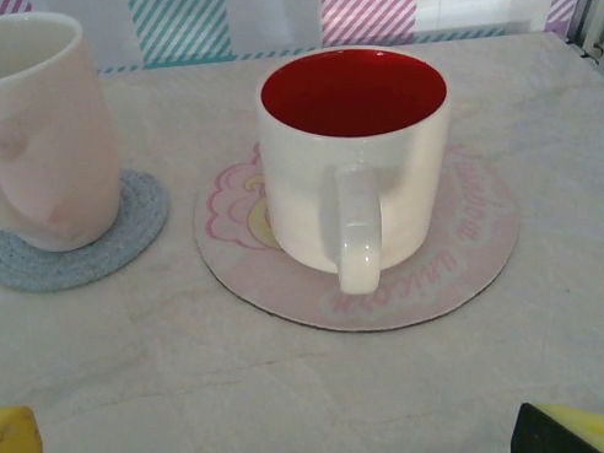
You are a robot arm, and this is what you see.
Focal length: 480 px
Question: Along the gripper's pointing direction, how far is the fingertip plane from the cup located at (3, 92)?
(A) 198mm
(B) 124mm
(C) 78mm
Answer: (B) 124mm

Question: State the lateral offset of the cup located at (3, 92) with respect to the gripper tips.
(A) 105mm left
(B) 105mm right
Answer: (A) 105mm left

